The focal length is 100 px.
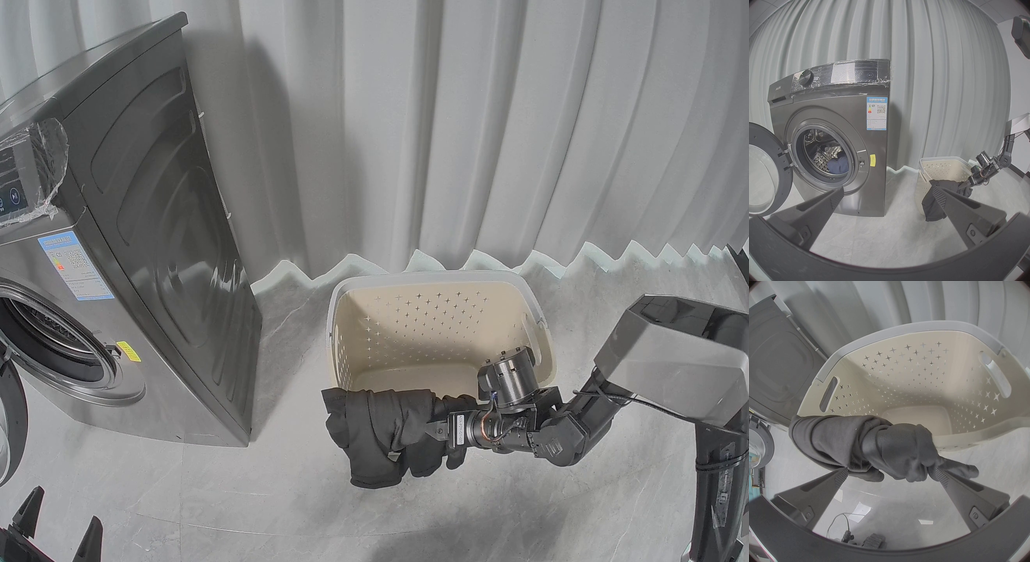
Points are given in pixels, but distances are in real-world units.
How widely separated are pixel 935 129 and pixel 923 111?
0.776 ft

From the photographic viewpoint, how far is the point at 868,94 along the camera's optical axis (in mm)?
278

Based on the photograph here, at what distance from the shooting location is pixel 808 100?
0.261 m

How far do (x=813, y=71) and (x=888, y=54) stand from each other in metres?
0.710

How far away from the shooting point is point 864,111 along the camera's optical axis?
296 mm

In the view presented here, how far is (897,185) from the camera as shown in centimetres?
84.8

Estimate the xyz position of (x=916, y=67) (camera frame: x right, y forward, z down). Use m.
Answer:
(0.264, 0.742, -0.686)

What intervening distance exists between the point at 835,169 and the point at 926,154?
0.926m

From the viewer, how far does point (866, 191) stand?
429mm

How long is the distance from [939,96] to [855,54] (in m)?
0.860

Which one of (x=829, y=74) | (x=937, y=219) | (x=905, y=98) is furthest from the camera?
(x=905, y=98)

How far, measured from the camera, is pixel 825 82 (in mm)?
243

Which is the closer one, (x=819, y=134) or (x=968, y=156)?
(x=819, y=134)

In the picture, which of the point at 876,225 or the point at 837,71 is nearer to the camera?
the point at 837,71

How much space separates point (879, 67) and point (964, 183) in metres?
0.664

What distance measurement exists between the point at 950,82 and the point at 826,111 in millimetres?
1121

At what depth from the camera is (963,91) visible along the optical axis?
0.832 metres

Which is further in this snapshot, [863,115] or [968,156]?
[968,156]

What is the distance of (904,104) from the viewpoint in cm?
79.1

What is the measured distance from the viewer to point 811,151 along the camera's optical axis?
0.539 m

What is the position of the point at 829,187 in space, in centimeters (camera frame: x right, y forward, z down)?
(-31.3, 41.4, 24.6)

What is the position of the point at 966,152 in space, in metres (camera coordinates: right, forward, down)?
(1.076, 1.111, 0.170)

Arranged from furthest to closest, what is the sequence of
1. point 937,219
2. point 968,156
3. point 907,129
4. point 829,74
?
1. point 968,156
2. point 907,129
3. point 937,219
4. point 829,74
